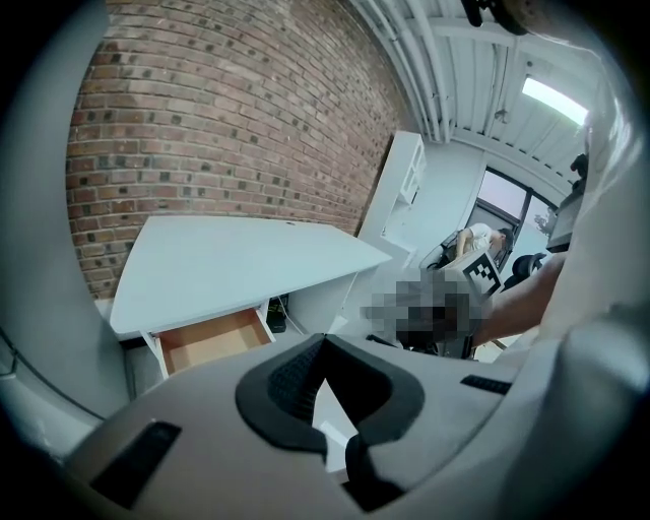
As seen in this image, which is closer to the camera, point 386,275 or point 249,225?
point 249,225

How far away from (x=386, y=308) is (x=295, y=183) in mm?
948

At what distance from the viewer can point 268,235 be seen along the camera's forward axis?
0.655 metres

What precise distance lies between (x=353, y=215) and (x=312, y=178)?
2.522 ft

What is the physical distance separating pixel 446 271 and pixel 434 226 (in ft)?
8.900

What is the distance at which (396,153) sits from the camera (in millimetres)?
1366

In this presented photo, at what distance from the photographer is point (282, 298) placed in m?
1.210

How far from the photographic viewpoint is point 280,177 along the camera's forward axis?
0.820 meters

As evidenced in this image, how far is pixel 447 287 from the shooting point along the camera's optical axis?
17.7 cm

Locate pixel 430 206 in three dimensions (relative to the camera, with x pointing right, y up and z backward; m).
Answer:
(1.793, 0.914, -2.241)

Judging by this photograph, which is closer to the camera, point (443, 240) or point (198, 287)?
point (198, 287)

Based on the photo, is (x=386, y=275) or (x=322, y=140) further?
(x=386, y=275)

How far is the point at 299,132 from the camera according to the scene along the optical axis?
29.04 inches

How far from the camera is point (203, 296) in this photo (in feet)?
0.818

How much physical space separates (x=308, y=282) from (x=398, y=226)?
2174 mm

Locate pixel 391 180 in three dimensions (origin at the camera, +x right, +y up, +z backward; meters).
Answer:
(0.712, 0.854, -1.455)

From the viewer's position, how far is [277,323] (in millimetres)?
1053

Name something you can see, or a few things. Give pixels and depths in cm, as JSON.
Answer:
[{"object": "drawer", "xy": [211, 340], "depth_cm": 37.7}]
